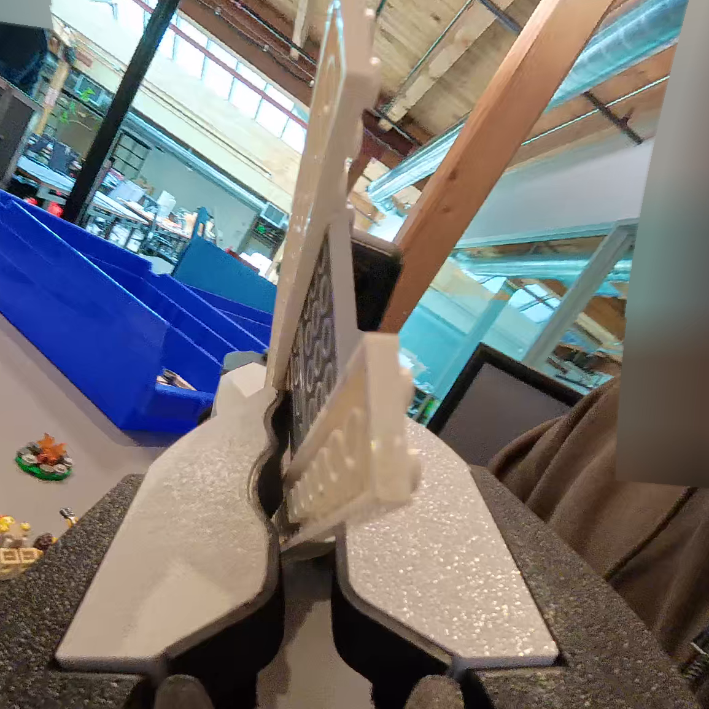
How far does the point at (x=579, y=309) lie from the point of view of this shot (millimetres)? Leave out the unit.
3336

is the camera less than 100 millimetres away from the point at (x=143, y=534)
Yes.

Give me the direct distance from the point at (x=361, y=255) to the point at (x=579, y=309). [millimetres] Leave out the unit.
3359

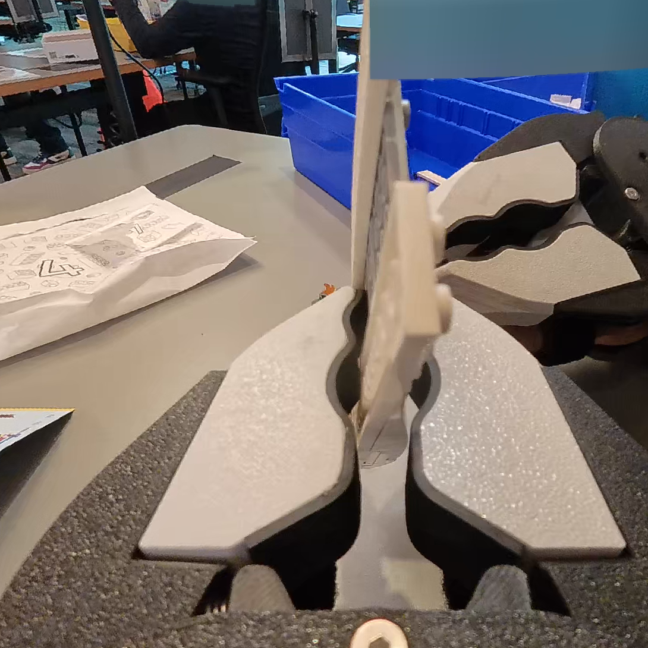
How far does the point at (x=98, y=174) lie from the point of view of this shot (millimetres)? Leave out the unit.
612

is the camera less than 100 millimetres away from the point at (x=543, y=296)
No.

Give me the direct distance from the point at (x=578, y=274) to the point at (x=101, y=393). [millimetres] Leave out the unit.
263

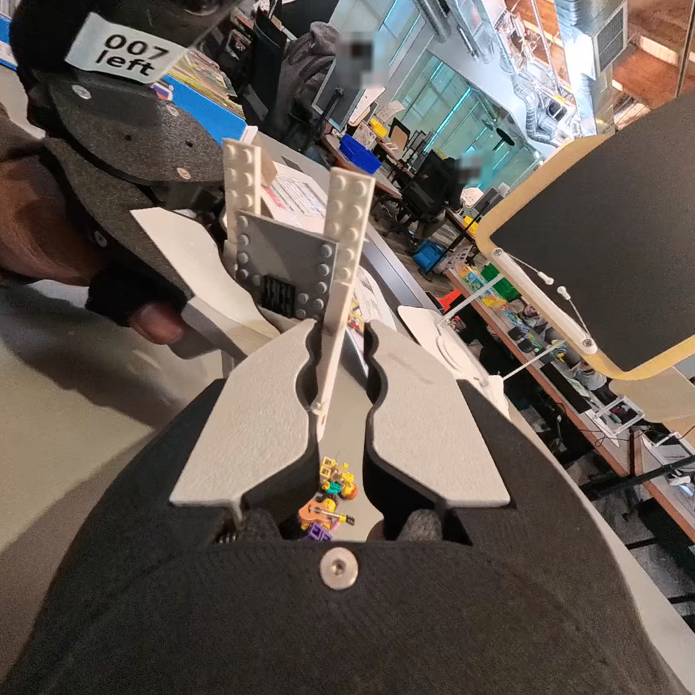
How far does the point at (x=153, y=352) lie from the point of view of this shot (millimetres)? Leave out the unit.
227

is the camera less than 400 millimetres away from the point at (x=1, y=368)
Yes.

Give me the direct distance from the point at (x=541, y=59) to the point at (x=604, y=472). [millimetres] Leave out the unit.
6085

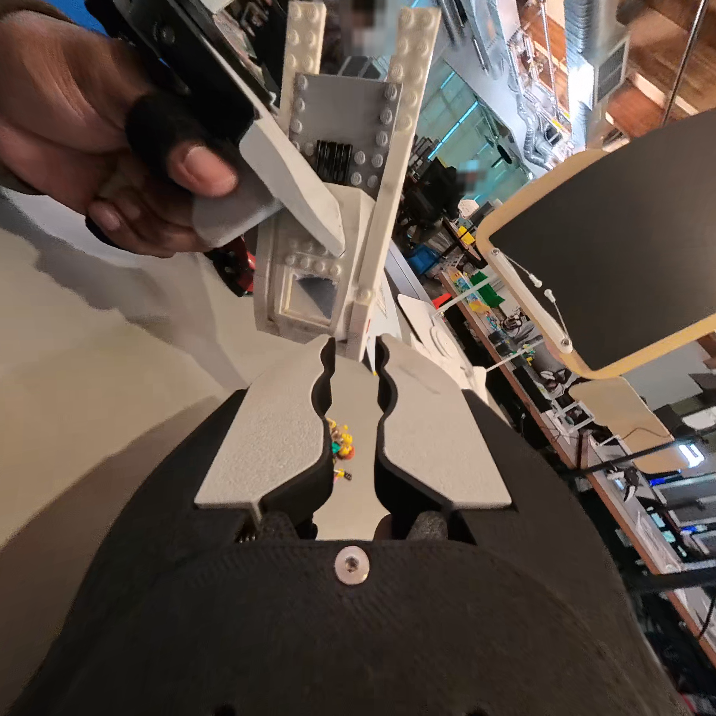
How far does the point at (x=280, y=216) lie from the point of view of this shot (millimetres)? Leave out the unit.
144

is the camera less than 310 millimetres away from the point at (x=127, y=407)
Yes.

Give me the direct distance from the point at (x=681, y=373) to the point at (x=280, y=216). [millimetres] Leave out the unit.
6617

